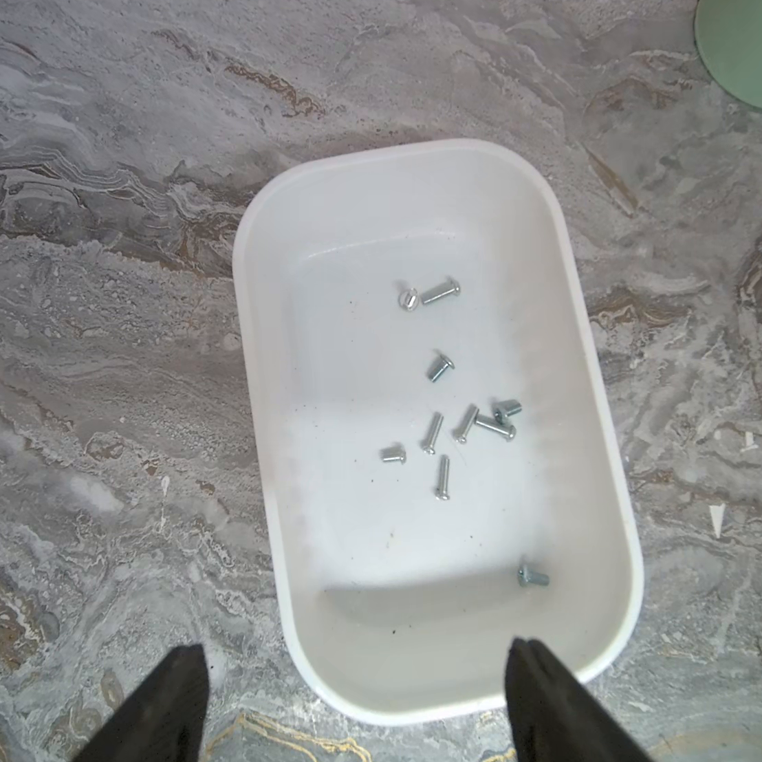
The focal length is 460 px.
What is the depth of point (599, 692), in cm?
25.6
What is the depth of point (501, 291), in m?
0.278
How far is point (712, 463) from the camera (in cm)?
27.4
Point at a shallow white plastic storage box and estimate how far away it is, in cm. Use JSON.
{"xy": [406, 606], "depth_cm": 25.7}
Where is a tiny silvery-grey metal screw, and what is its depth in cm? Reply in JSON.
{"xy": [471, 414], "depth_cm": 26.9}
